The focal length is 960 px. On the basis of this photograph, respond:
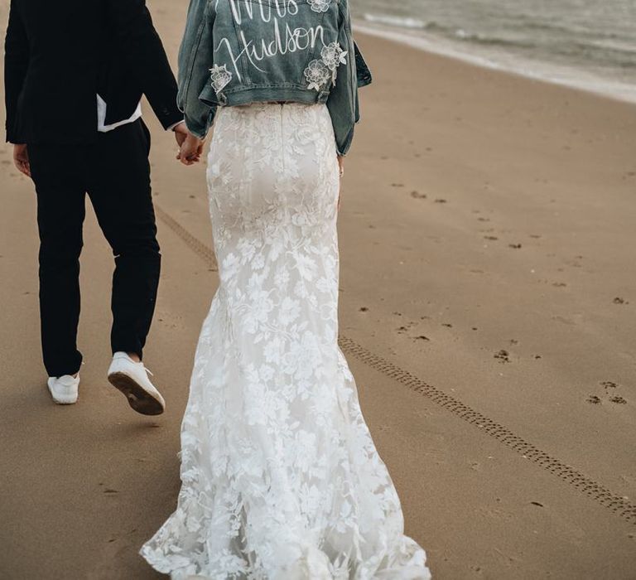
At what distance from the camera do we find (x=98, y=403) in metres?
4.05

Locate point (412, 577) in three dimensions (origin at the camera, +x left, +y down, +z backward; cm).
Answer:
(-28, 85, -285)

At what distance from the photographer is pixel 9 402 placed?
402cm

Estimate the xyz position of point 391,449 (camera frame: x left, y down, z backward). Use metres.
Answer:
(-0.29, 0.63, -3.79)

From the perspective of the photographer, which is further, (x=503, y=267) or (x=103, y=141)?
(x=503, y=267)

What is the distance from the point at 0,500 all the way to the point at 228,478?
0.95 metres

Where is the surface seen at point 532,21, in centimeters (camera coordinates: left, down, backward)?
(-470, -590, -2098)

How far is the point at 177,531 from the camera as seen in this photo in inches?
116

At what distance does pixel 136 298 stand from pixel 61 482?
787 millimetres

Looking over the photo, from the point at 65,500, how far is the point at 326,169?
4.84ft

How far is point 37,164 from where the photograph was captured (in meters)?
3.65

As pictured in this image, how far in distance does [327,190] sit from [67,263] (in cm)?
130

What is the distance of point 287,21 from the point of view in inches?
112

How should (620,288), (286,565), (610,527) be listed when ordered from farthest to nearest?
1. (620,288)
2. (610,527)
3. (286,565)

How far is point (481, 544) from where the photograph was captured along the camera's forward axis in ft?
10.4

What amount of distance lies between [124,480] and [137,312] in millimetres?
694

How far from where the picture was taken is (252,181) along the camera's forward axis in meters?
3.00

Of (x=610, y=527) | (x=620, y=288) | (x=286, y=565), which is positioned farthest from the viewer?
(x=620, y=288)

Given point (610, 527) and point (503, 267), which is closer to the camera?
point (610, 527)

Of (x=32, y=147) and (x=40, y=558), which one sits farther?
(x=32, y=147)

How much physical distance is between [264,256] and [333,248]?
0.80 feet

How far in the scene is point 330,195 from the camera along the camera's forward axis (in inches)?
121

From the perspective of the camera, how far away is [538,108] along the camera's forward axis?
11102mm
